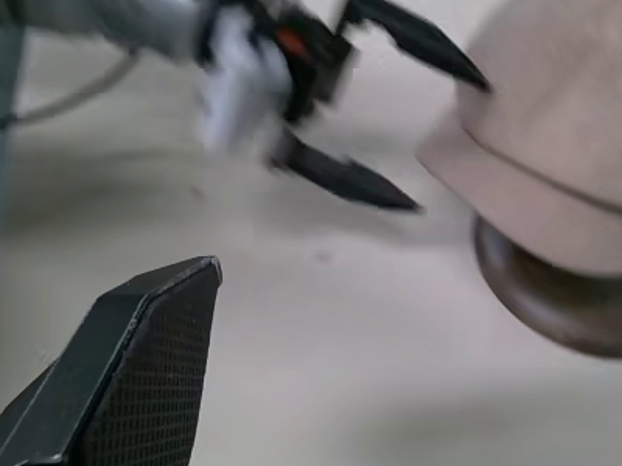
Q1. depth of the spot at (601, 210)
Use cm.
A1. 27.2

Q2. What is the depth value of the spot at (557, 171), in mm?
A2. 276

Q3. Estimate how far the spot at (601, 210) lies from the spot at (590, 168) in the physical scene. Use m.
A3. 0.021

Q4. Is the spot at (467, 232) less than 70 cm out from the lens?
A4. Yes.

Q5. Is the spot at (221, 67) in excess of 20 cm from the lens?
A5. Yes.

